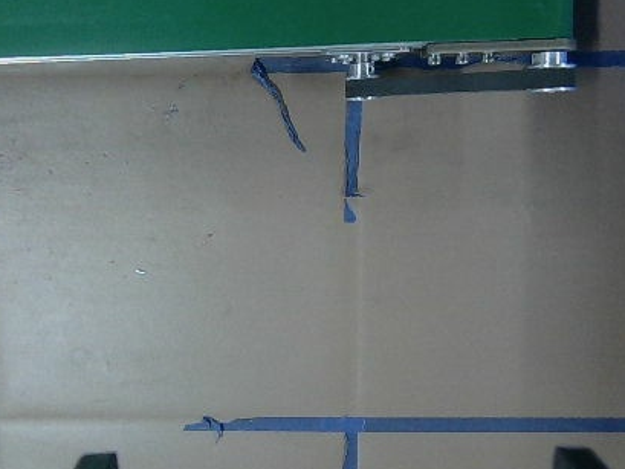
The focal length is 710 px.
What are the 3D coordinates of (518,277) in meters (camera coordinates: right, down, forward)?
(0.134, 0.028, 0.472)

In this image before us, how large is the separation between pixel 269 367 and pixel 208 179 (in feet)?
0.435

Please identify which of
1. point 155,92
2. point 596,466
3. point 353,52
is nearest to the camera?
point 596,466

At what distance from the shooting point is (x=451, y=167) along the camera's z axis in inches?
18.15

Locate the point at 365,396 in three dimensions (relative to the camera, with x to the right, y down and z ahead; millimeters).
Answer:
(36, 109, 484)

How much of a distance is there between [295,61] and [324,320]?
0.170 metres

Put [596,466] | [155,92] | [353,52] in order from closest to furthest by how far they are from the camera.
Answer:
[596,466] < [353,52] < [155,92]

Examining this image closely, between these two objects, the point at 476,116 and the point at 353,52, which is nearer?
the point at 353,52

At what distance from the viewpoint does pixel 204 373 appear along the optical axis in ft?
1.576

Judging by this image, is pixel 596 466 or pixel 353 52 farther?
pixel 353 52

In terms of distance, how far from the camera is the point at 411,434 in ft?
1.600

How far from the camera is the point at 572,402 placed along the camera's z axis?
1.592 ft

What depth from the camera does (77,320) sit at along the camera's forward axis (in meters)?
0.474

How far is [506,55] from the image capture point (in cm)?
38.6

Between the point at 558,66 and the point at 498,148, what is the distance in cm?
8.6

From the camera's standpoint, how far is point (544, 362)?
0.481 metres

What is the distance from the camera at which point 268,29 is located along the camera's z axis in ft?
1.244

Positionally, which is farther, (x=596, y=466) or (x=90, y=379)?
(x=90, y=379)

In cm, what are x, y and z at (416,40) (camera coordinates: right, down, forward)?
(5.5, -10.3, 37.8)

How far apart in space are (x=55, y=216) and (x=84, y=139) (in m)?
0.055

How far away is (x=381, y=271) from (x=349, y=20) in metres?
0.168

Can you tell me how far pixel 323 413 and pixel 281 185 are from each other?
0.157 m

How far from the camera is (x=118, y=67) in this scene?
45.0 cm
